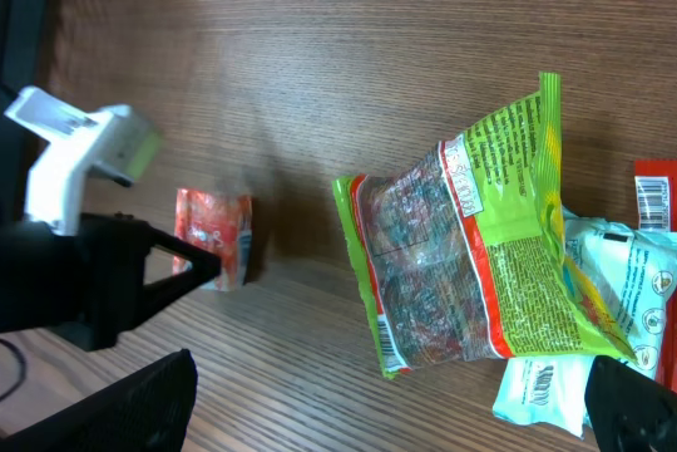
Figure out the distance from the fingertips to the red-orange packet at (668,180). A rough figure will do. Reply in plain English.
Estimated at 8 in.

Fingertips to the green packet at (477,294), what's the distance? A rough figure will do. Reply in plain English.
Roughly 5 in.

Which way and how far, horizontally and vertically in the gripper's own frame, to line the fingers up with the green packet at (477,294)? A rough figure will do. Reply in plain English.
It's 2 in right and 2 in down.

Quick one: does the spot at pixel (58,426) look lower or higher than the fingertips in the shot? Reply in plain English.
In the shot, the spot at pixel (58,426) appears lower than the fingertips.

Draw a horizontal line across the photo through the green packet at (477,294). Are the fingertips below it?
Yes.

